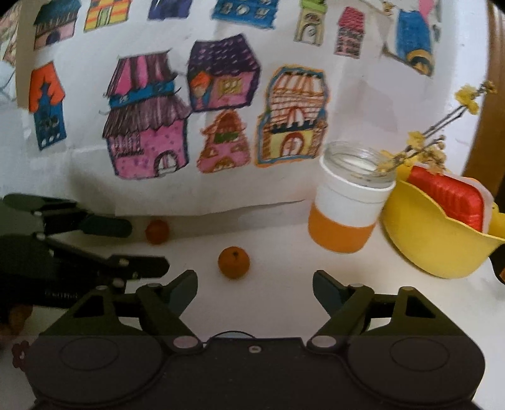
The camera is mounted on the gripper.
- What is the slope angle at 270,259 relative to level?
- 0°
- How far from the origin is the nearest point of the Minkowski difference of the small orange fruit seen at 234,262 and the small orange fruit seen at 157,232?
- 6.2 cm
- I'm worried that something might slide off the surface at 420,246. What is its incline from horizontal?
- 70°
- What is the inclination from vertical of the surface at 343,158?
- 74°
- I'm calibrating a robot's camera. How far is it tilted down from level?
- 34°
